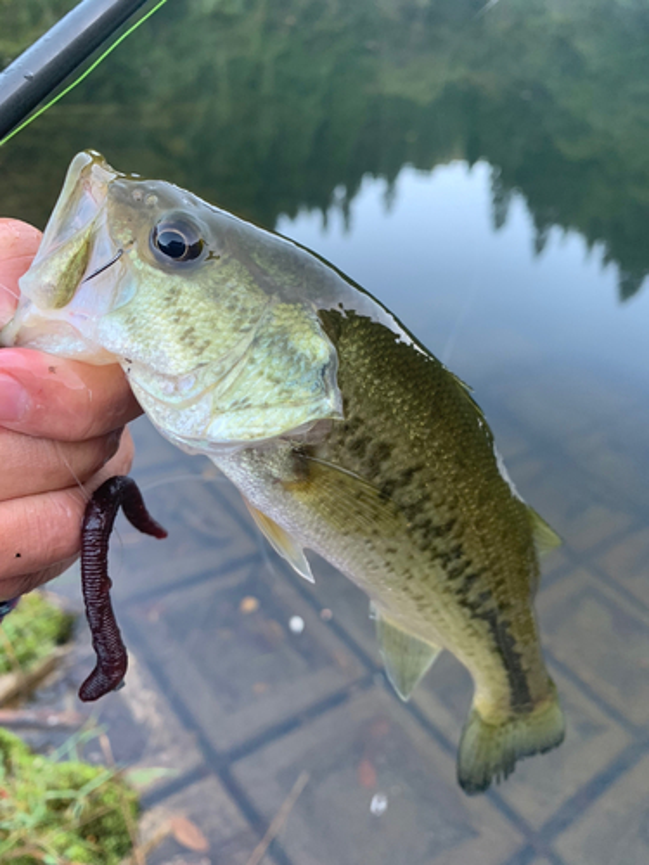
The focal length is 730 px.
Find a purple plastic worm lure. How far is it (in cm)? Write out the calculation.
Position in the image: (102, 582)
Opposite edges: (97, 698), (116, 476)
Span in the image = sqrt((116 - 97)^2 + (698 - 476)^2) = 223 px
Actual span ≈ 5.6 cm
Distance from the camera = focal length * actual span / span in the image = 730 * 5.6 / 223 = 18.3 cm
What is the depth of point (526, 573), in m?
0.253
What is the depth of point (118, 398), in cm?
18.8
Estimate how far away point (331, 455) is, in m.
0.204
